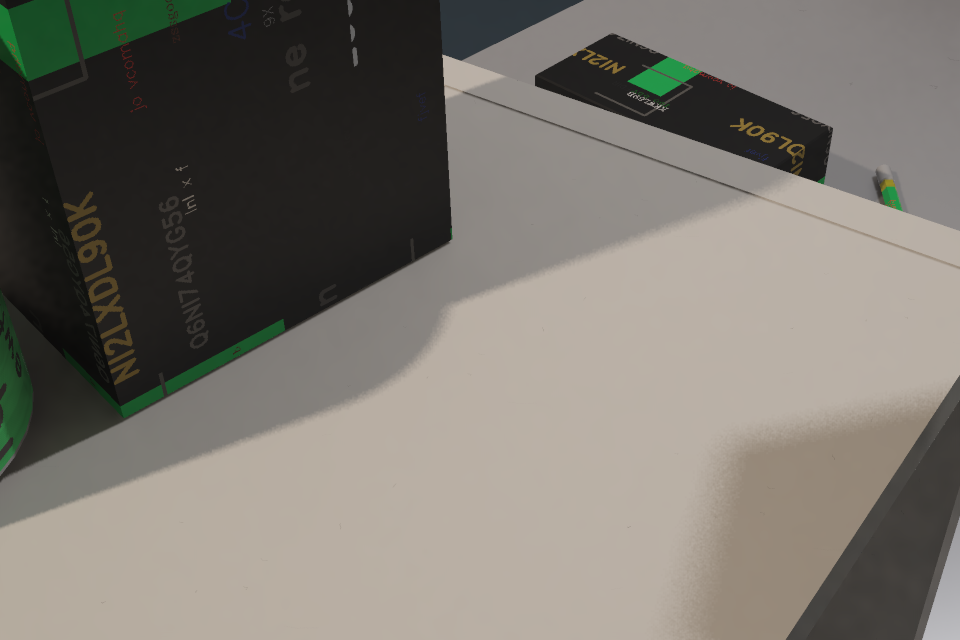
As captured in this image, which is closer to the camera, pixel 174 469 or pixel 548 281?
pixel 174 469

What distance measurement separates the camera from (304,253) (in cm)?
30.1

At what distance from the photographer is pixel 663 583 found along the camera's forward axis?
25.1cm

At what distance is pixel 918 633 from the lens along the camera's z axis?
40.5cm

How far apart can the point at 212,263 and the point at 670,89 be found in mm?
426

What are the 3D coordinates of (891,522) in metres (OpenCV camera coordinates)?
(0.117, 0.057, 0.380)

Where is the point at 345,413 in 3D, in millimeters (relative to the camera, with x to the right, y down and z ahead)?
(-29, 20, 288)

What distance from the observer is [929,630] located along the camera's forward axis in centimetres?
48.8

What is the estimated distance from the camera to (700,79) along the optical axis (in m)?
0.675

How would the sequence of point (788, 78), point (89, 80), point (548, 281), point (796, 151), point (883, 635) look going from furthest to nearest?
point (788, 78)
point (796, 151)
point (883, 635)
point (548, 281)
point (89, 80)

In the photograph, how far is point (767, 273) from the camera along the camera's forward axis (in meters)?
0.320

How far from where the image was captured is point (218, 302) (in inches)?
11.43

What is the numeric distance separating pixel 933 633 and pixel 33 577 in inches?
13.63

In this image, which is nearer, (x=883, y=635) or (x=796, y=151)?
(x=883, y=635)

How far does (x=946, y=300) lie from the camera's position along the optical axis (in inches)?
12.24

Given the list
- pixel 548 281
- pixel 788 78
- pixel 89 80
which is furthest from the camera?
pixel 788 78

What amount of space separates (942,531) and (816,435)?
0.113 metres

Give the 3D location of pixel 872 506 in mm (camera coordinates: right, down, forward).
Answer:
(77, 37, 264)

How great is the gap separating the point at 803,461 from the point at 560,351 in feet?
0.195

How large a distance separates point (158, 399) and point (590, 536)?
0.328 ft

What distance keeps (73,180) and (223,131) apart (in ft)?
0.107

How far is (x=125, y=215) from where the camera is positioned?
0.861ft
